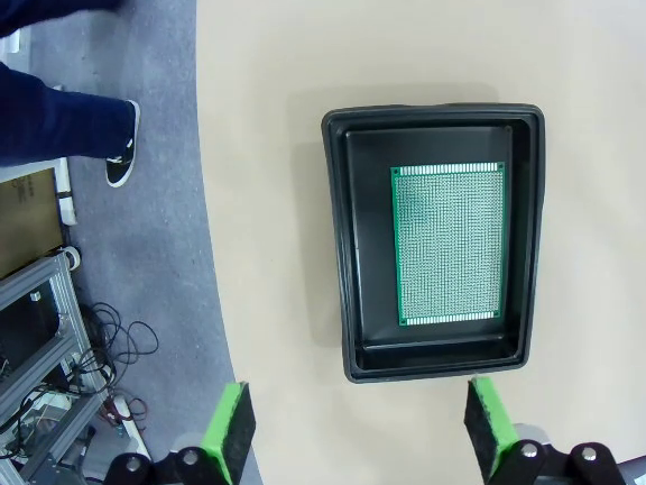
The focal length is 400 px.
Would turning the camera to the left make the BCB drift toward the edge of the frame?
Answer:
yes
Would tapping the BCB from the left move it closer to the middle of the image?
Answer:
no
